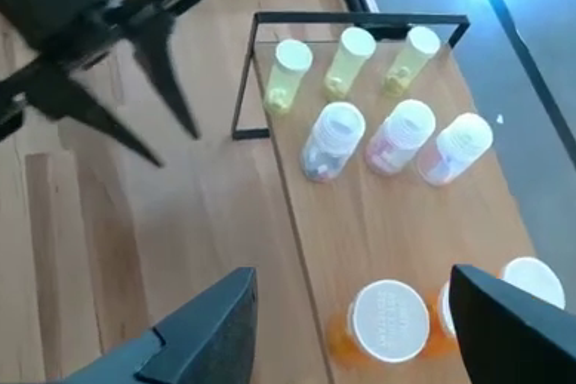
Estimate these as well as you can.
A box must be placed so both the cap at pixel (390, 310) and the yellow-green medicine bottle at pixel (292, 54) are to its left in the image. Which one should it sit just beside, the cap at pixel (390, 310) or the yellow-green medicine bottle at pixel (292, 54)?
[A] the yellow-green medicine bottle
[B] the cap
[B] the cap
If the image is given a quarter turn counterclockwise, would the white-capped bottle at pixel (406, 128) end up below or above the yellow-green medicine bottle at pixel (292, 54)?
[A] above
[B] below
[A] above
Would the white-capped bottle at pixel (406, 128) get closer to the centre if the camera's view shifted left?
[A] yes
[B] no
[B] no
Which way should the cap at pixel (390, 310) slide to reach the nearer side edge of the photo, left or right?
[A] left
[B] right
[B] right
